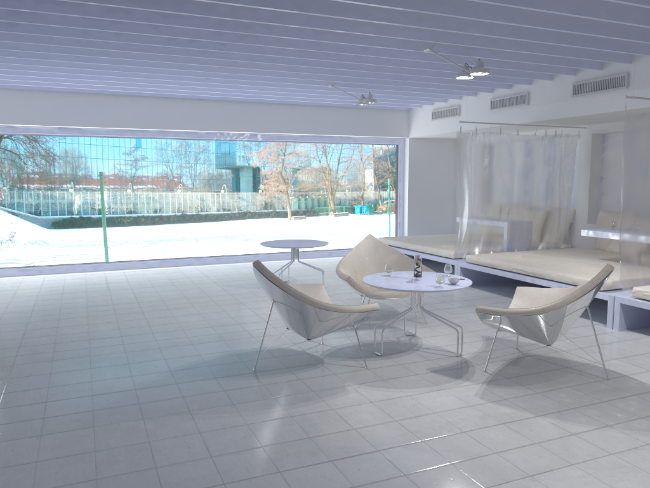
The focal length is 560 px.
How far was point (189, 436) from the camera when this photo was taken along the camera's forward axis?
2863 mm

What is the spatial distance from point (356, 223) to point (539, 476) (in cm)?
904

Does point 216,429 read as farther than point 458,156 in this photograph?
No

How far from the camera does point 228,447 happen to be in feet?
9.01

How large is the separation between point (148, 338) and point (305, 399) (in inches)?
72.8

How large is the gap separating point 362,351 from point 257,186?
6998 mm

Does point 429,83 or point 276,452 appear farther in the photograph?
point 429,83

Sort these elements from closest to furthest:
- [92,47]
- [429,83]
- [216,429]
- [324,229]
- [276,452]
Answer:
[276,452] < [216,429] < [92,47] < [429,83] < [324,229]

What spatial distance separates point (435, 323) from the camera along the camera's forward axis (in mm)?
5107

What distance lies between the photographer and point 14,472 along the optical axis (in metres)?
2.51

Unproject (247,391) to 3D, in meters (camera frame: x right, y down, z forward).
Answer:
(-0.48, 0.91, 3.47)

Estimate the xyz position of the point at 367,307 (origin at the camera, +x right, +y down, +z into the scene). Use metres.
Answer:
(0.28, 0.42, 3.71)

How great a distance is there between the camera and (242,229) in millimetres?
10454

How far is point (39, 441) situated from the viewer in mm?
2802

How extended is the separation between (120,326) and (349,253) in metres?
2.18

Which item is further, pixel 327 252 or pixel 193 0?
pixel 327 252

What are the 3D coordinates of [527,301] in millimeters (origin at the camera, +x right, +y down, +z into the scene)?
(1526, 432, 4236)

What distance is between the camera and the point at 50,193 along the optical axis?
913 centimetres

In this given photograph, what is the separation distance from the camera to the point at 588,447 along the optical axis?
9.00 ft

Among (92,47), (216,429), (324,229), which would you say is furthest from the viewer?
(324,229)

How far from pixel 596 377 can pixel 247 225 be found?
7.62 meters

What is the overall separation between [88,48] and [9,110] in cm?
296

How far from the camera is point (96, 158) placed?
9.35 metres
